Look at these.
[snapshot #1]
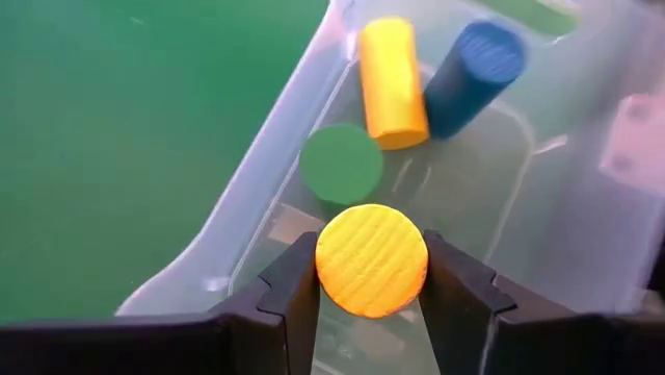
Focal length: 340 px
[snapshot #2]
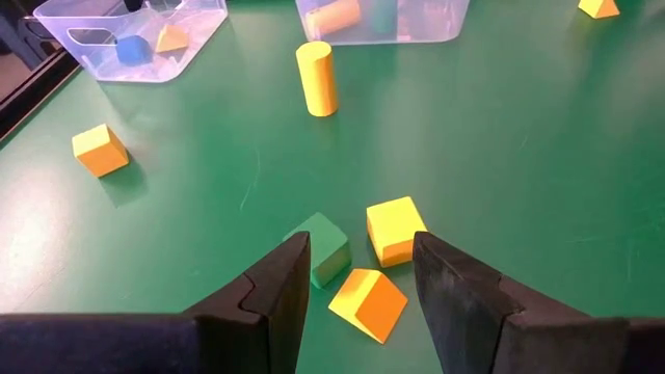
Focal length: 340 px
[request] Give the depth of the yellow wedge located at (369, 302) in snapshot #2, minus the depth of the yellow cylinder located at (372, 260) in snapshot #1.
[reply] 10.2 centimeters
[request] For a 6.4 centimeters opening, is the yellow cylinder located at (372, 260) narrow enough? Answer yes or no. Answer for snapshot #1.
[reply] yes
